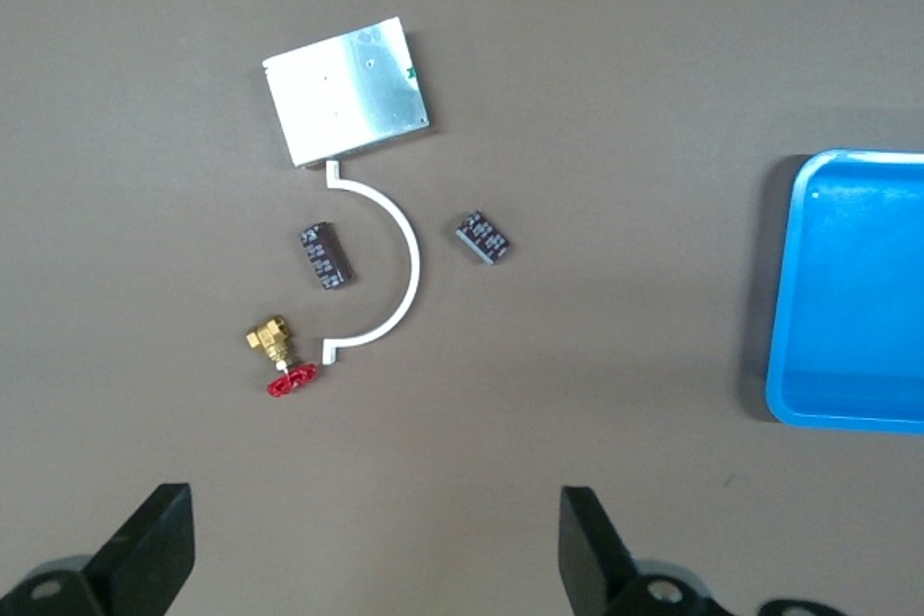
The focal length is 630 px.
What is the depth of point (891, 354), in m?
0.610
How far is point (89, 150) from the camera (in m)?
0.616
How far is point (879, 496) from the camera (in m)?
0.635
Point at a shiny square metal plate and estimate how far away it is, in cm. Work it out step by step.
Pixel: (347, 89)
Endpoints: (278, 114), (415, 71)
Span in the image = sqrt((415 - 278)^2 + (114 - 71)^2) = 144 px
Physical span: about 13.1 cm
Depth = focal length * physical span / span in the image = 630 * 13.1 / 144 = 57.3 cm
